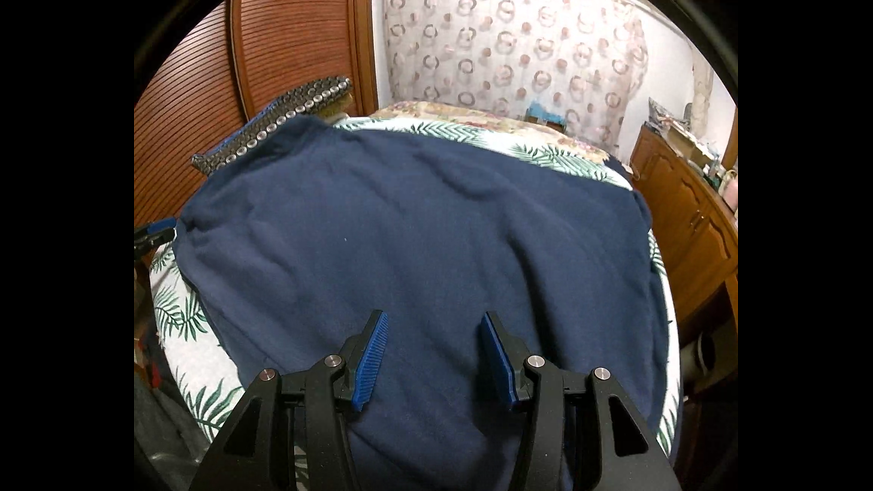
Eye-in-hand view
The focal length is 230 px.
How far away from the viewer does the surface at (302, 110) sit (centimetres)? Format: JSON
{"value_cm": 28.6}

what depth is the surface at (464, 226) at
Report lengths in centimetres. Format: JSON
{"value_cm": 15.9}

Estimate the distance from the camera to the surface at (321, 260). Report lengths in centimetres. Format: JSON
{"value_cm": 14.5}

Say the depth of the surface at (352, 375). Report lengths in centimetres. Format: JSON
{"value_cm": 7.0}

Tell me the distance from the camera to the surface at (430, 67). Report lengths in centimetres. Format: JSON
{"value_cm": 158.3}

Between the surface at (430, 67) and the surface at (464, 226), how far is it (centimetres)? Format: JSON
{"value_cm": 221.0}

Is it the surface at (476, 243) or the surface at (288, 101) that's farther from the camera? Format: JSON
{"value": "surface at (288, 101)"}

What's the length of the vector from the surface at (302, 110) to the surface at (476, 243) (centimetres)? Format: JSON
{"value_cm": 36.8}

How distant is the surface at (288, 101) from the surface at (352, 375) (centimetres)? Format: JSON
{"value_cm": 47.1}

